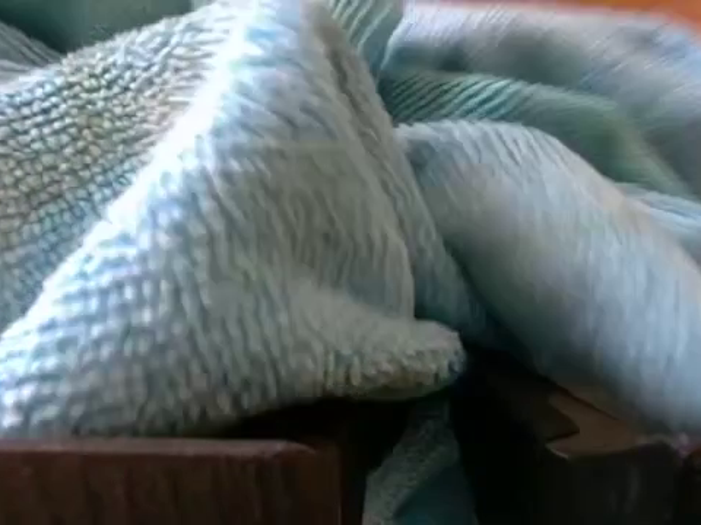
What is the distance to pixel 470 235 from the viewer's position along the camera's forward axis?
0.08 metres

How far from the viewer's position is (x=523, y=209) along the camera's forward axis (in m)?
0.08

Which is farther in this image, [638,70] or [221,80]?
[638,70]

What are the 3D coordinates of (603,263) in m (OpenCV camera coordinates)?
(0.042, 0.000, 0.075)

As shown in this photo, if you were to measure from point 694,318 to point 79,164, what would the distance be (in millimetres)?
101

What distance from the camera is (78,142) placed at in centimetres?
7.8

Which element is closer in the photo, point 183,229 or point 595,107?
point 183,229

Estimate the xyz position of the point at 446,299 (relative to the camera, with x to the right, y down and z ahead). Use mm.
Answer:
(17, 7, 82)

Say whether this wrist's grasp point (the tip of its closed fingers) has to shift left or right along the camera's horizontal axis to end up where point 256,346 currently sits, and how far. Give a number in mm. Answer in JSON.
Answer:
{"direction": "left", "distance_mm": 28}

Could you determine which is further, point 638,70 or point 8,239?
point 638,70

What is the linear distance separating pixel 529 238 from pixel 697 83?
71 mm

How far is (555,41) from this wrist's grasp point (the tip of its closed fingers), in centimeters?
7.9

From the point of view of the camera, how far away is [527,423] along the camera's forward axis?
2.44 inches

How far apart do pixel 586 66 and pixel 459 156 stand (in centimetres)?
5.1

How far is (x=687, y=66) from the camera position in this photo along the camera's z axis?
0.11 m

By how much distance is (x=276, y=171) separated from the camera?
0.216 feet

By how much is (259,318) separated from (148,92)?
0.04 metres

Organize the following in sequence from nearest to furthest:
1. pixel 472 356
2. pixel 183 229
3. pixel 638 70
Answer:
pixel 183 229
pixel 472 356
pixel 638 70

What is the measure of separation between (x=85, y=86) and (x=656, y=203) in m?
0.11

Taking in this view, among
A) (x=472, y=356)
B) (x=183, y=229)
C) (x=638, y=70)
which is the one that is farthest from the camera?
(x=638, y=70)

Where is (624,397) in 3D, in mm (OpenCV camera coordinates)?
(44, 22, 73)

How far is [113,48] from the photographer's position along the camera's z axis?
81 mm

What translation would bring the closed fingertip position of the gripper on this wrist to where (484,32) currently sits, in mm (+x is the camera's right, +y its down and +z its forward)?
(16, -74, 0)

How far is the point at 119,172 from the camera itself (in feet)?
0.25

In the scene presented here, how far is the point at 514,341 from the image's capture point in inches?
3.30
